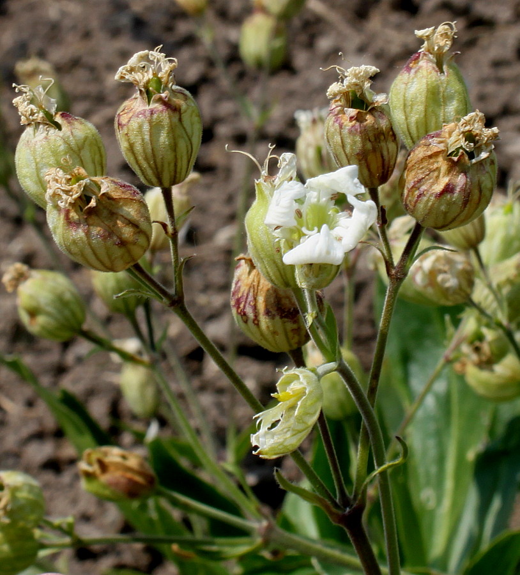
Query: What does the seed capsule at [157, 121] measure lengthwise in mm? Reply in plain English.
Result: Around 22 mm, longest side.
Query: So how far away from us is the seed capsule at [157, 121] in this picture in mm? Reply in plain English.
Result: I'd say 177 mm.
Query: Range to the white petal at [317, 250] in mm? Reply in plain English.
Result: It's about 155 mm away.
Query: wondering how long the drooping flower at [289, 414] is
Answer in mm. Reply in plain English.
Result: I make the drooping flower at [289, 414] about 14 mm.
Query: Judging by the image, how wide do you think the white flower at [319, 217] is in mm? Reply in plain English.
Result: roughly 17 mm
